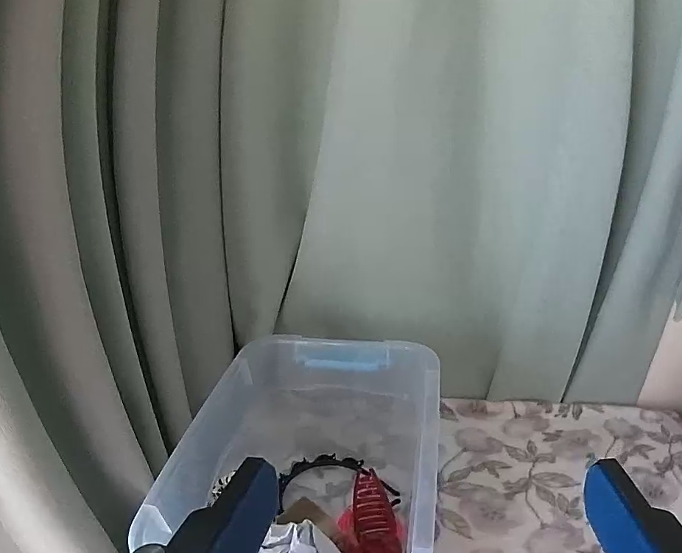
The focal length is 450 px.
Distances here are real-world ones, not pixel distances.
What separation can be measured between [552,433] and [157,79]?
2.084 ft

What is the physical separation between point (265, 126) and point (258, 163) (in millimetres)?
42

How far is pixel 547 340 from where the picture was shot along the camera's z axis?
19.91 inches

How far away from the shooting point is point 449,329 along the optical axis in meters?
0.539

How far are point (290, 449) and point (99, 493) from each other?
0.260m

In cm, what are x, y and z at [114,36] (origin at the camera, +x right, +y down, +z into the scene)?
(-22.6, -23.4, 34.8)

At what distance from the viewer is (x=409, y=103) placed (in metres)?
0.409

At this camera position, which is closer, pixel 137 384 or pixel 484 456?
pixel 137 384

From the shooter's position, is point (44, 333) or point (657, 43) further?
point (657, 43)

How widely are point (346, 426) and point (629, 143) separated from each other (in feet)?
1.618

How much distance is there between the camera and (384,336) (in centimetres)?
54.4

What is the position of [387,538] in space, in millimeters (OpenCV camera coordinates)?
(32, 219, 330)

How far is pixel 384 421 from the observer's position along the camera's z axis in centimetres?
58.0

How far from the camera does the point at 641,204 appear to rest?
0.407 meters

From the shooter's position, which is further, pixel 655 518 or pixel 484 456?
pixel 484 456

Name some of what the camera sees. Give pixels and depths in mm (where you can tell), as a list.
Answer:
- clear plastic container (313, 397)
- black headband (320, 471): 503 mm
- green curtain (357, 132): 424 mm

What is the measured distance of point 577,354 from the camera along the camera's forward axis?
0.524 metres

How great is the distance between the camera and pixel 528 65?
387 mm
